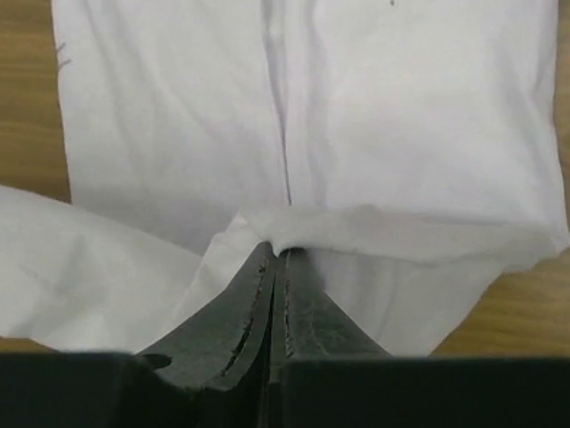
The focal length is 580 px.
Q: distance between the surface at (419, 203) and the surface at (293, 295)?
about 175 mm
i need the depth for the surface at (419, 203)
about 268 mm
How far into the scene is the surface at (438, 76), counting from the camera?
about 256 mm
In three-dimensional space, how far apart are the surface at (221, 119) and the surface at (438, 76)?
about 107 mm
